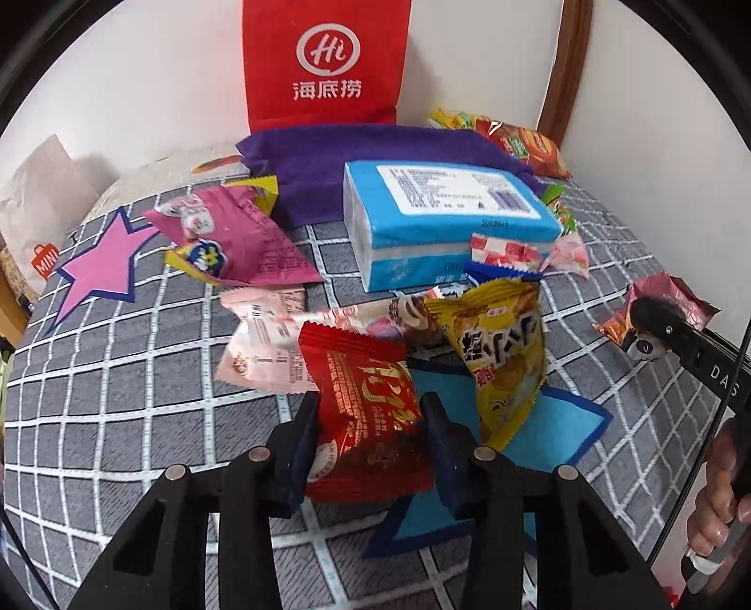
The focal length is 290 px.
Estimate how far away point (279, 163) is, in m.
0.292
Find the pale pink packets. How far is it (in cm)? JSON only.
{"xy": [268, 347], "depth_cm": 13.8}
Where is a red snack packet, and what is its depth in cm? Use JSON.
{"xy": [371, 413], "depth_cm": 9.7}
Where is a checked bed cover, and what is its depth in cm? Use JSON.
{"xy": [141, 399], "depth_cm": 12.7}
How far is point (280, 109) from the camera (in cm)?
30.5
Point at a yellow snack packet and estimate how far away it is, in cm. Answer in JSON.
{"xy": [502, 357], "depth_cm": 11.7}
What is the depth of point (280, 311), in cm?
15.1
